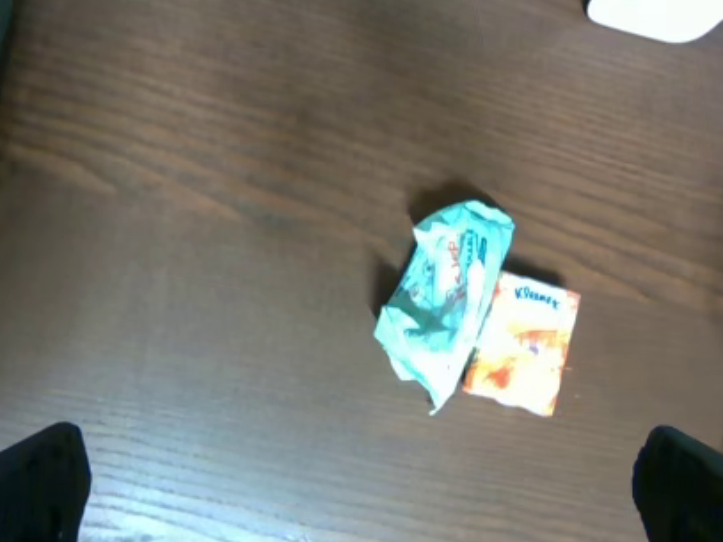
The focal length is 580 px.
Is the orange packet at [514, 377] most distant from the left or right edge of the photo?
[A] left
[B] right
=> [A]
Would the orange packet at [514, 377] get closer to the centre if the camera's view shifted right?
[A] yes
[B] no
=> [A]
